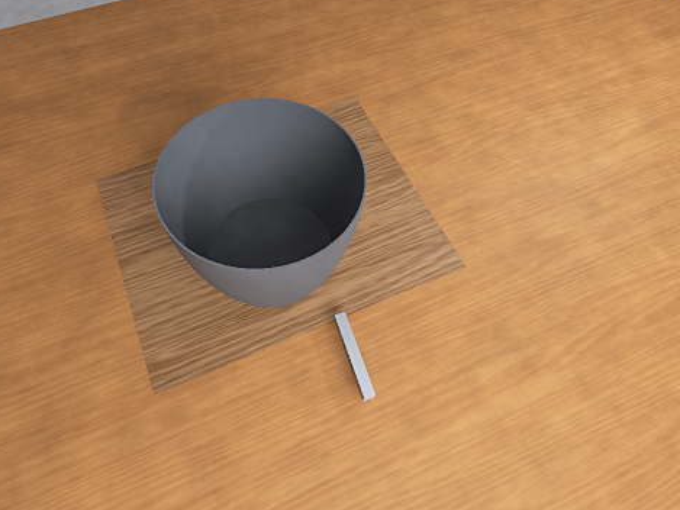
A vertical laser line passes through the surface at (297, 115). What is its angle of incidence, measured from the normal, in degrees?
88 degrees
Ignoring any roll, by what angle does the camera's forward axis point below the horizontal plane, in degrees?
62 degrees
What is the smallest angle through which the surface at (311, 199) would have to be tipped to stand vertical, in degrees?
18 degrees
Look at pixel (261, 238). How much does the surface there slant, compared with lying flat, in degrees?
0 degrees
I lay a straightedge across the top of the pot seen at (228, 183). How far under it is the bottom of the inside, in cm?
15.7 cm
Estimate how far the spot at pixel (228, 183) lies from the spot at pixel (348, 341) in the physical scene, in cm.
25.7 cm
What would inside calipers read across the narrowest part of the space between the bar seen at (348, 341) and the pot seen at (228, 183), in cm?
3.8 cm
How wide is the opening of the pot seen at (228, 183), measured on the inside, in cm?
21.4 cm
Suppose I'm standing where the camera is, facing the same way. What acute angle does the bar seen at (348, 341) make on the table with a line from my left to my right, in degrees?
71 degrees
